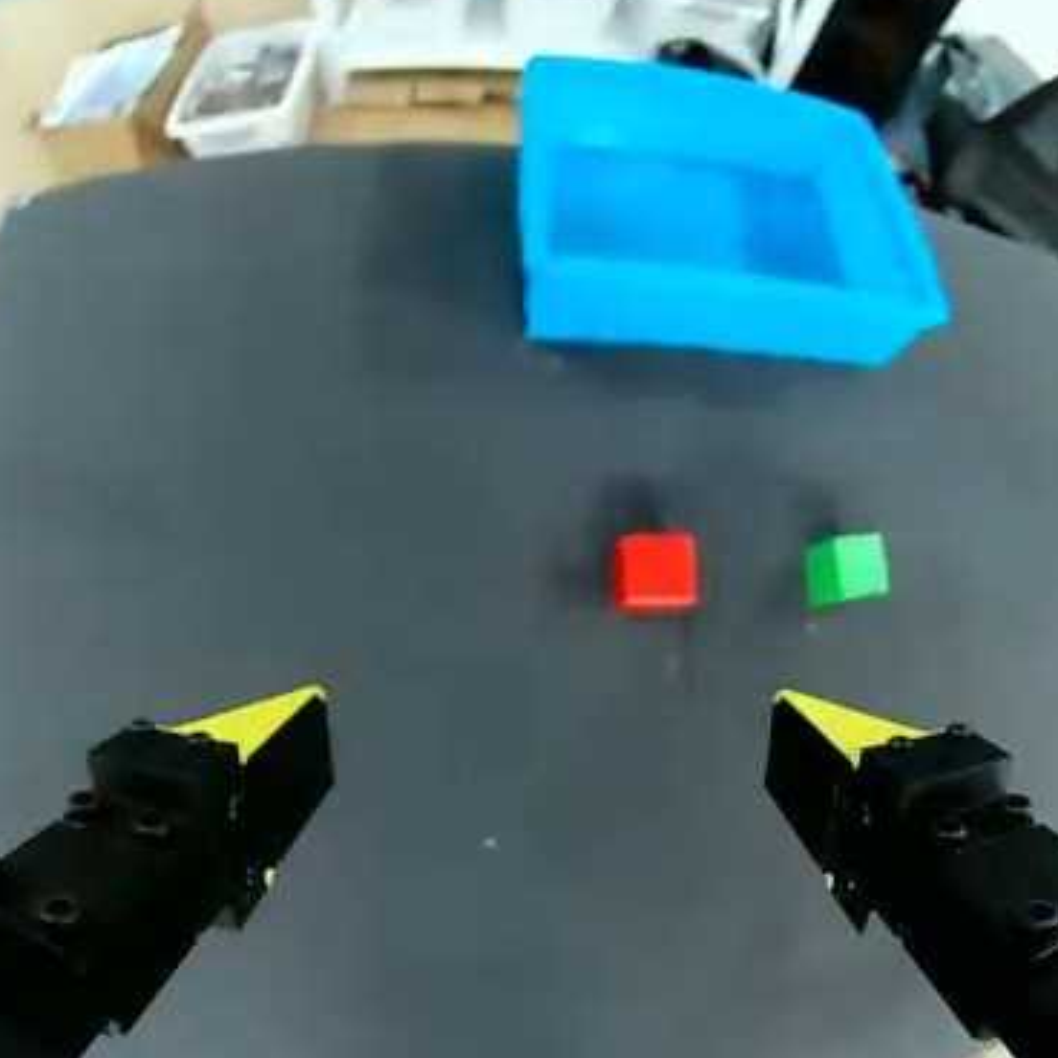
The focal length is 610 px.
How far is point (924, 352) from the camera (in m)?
0.349
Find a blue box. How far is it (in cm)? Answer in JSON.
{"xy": [723, 248], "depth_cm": 34.5}
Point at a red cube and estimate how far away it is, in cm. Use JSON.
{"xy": [654, 570], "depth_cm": 25.2}
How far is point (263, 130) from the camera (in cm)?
105.7
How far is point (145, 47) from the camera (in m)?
0.919
